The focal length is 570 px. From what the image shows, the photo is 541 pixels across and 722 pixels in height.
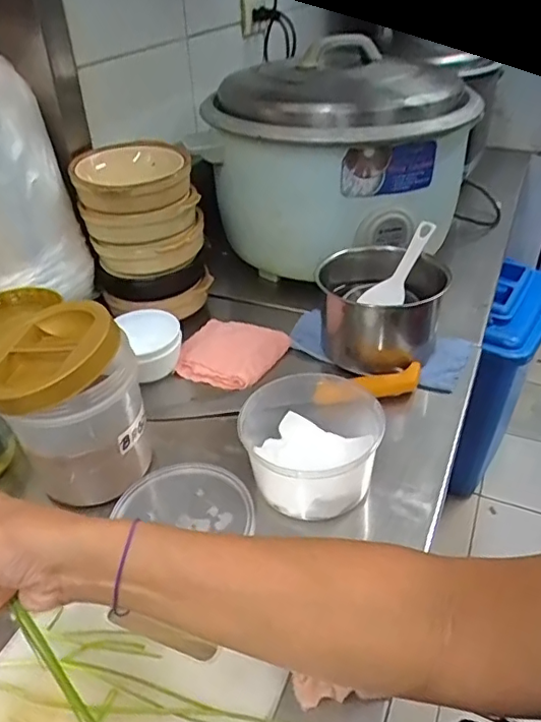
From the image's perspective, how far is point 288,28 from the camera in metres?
1.17

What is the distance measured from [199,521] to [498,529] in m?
1.34

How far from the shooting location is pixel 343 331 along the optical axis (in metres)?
0.76

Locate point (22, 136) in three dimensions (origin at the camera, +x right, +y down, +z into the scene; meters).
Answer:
(-0.300, -0.272, 0.691)

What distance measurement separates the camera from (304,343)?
82.3 centimetres

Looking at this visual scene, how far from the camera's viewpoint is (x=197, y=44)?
3.301ft

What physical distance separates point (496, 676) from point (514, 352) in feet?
4.05

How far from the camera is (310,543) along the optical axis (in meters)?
0.34

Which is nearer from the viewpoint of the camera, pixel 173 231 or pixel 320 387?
pixel 320 387

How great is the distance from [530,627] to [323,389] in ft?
1.32

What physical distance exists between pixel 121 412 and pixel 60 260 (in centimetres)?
28.7

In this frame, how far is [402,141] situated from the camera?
799mm

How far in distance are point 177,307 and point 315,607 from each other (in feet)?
2.06

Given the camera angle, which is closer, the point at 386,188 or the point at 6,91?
the point at 6,91

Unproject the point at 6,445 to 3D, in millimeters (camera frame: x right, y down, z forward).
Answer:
(-303, 98, 655)

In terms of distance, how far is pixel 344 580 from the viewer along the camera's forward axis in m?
0.32

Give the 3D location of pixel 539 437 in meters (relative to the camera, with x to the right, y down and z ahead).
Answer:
(0.918, 0.262, 1.947)

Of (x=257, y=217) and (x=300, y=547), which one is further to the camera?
(x=257, y=217)

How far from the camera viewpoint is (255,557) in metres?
0.33

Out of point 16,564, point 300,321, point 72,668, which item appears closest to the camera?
point 16,564

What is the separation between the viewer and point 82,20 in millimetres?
1093

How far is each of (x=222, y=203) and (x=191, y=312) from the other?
0.21 metres

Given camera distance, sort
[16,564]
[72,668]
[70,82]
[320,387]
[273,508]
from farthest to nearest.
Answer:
[70,82] > [320,387] > [273,508] > [72,668] > [16,564]
